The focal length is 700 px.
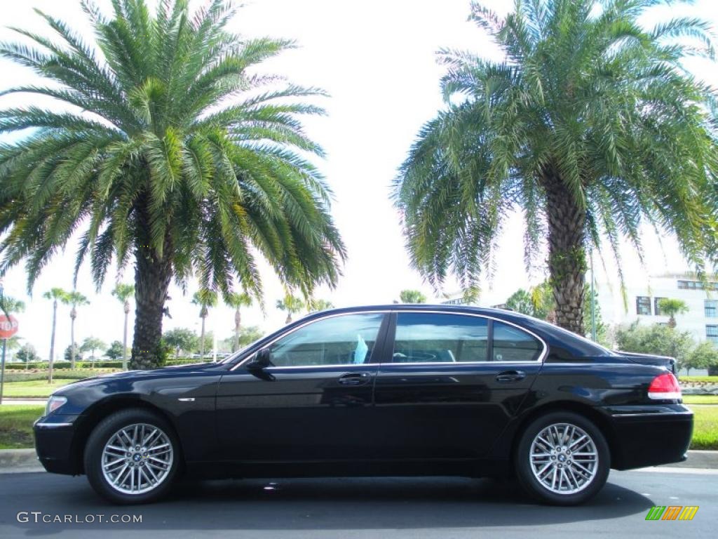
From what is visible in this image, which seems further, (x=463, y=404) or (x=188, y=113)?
(x=188, y=113)

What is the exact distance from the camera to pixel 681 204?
10711mm

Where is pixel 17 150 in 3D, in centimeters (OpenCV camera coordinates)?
(-586, -204, 1196)

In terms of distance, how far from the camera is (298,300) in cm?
1452

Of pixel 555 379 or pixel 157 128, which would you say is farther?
pixel 157 128

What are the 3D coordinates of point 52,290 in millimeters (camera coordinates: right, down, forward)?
(-35036, 2362, 79562)

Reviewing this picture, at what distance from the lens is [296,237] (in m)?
13.1

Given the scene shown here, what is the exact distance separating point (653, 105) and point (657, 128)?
42cm

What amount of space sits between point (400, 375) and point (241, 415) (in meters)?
1.31

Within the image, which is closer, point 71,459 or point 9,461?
point 71,459

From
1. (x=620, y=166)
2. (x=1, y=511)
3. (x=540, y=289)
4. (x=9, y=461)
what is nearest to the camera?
(x=1, y=511)

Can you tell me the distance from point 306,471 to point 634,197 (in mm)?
8625

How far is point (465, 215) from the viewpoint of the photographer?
1267 cm

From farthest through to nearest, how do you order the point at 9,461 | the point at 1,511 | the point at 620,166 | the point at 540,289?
the point at 540,289 → the point at 620,166 → the point at 9,461 → the point at 1,511

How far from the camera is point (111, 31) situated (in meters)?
11.8

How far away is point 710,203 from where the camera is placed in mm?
10766

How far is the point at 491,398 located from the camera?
218 inches

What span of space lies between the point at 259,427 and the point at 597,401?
2692mm

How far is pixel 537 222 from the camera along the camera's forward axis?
12.5 m

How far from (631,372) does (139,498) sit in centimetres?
407

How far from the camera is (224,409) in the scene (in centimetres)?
554

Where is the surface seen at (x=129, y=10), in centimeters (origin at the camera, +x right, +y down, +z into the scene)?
(-408, -461, 1239)

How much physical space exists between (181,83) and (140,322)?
430cm
